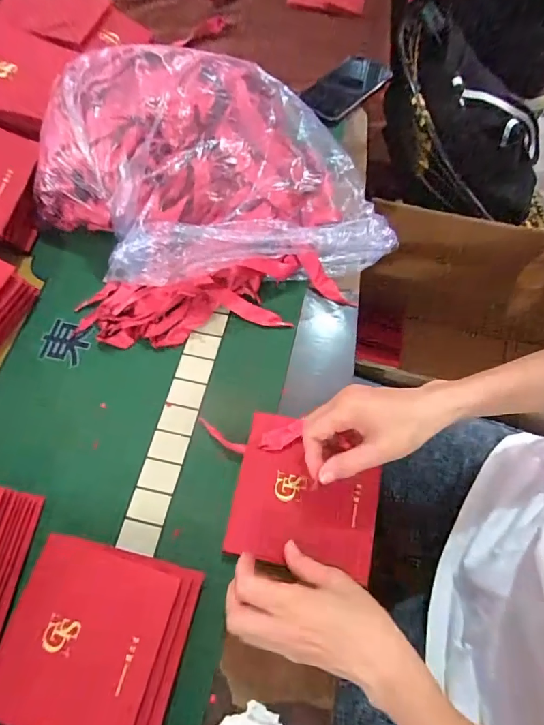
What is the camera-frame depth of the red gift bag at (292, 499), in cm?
41.9
